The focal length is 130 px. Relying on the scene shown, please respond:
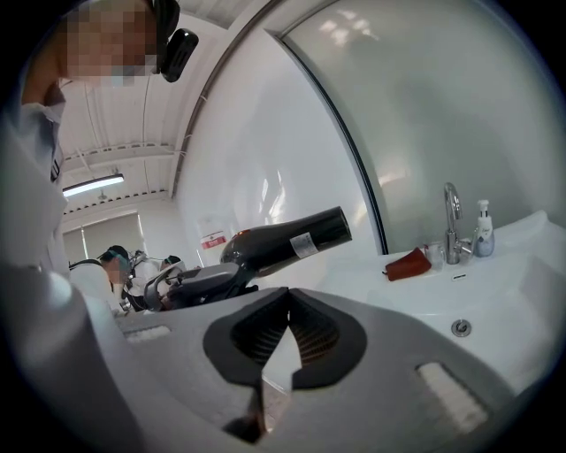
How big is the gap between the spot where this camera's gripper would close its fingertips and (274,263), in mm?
80

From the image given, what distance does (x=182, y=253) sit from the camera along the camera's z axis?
130.04 inches

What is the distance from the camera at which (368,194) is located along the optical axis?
1.930ft

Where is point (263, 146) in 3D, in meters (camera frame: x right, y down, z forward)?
(-0.127, -0.491, 0.777)

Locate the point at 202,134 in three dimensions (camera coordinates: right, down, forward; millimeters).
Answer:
(-1071, -1182, 1410)

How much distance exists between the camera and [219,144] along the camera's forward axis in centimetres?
114.6

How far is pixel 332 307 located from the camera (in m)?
0.071

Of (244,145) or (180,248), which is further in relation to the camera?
(180,248)

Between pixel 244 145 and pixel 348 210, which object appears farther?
pixel 244 145

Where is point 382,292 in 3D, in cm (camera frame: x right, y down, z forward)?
(34.7, 24.4, 37.6)

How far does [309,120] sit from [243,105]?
67.3 cm

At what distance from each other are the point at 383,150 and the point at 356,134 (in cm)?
16.2

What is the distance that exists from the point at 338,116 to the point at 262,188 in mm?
637

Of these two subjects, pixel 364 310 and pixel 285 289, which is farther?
pixel 285 289

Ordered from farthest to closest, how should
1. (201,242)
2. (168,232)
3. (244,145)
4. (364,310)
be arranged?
(168,232) → (201,242) → (244,145) → (364,310)

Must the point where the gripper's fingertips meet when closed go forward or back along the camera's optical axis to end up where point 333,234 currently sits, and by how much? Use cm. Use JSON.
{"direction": "forward", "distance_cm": 5.7}

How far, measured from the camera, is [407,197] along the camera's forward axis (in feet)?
1.613

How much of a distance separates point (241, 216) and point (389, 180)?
1.050 metres

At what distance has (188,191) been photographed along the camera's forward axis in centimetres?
221.0

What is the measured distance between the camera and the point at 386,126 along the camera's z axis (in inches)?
18.50

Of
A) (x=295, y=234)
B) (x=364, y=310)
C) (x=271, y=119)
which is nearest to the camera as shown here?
(x=364, y=310)

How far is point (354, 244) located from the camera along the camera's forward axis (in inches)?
21.76

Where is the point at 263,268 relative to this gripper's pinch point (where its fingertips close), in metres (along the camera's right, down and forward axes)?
(-0.023, 0.014, 0.084)

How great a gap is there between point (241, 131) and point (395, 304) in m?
1.337

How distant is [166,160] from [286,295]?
365.7cm

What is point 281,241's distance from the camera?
0.179 metres

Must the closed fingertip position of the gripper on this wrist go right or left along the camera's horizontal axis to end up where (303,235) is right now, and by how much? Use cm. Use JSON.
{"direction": "right", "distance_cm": 3.3}
